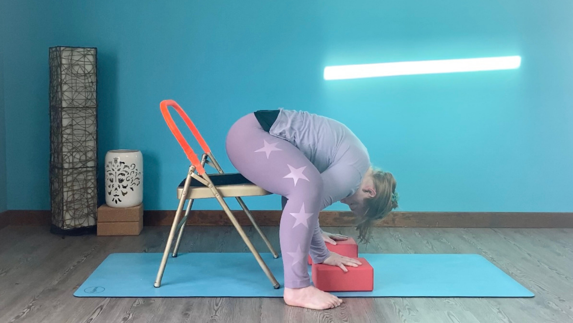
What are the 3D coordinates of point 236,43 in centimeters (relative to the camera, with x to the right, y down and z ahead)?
(-33, -78, 366)

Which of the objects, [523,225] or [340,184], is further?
[523,225]

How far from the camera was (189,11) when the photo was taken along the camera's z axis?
3627 millimetres

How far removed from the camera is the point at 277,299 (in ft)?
7.93

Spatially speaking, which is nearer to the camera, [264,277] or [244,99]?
[264,277]

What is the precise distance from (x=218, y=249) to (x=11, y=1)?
205 cm

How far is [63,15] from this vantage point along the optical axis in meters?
3.58

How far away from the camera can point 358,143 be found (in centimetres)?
250

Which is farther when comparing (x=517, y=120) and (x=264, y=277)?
(x=517, y=120)

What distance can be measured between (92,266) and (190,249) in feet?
1.81

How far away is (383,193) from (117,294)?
1.27 metres

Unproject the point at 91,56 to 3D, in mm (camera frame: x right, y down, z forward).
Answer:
(-1201, -643, 3414)

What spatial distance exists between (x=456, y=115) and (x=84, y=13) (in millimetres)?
2550

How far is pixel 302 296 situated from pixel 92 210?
1774 millimetres

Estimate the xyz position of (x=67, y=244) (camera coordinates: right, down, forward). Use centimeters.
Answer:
(-128, 48, 324)

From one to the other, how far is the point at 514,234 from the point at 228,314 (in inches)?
86.5

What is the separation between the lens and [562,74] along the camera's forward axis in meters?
3.75

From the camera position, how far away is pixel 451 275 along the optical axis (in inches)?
108

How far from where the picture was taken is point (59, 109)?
336cm

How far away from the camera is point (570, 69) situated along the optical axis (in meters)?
3.75

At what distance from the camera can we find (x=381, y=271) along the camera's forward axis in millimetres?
2803
